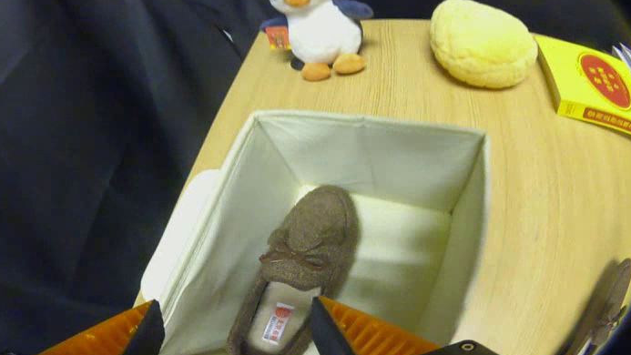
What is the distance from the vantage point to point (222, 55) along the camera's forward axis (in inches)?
31.84

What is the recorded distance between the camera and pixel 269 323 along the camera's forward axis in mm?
271

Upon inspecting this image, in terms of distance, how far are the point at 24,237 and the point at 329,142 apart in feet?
2.087

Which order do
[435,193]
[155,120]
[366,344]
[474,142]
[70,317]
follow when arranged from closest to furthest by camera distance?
[366,344] → [474,142] → [435,193] → [70,317] → [155,120]

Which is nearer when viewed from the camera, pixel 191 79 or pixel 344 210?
pixel 344 210

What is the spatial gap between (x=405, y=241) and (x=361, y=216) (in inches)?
2.44

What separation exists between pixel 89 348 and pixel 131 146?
72.7 cm

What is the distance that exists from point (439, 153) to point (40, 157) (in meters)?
0.685

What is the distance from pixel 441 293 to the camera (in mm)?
231

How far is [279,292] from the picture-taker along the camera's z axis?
0.935ft

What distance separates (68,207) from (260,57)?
0.573 m

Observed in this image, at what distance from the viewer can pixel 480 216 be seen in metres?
0.175

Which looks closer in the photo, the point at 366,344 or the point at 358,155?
the point at 366,344

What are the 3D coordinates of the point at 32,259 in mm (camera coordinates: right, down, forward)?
(-583, 208, 396)

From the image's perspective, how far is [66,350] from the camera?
2.38 inches

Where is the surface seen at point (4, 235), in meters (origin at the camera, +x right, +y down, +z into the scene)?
(-0.603, 0.136, 0.337)

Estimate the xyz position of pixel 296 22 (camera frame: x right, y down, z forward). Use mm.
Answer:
(-13, -273, 405)

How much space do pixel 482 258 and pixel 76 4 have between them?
2.896 ft

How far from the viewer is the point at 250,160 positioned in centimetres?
25.5

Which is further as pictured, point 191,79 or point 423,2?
point 191,79

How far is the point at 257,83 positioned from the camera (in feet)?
1.780

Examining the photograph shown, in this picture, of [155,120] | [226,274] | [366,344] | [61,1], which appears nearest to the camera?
[366,344]

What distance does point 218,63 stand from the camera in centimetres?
82.0
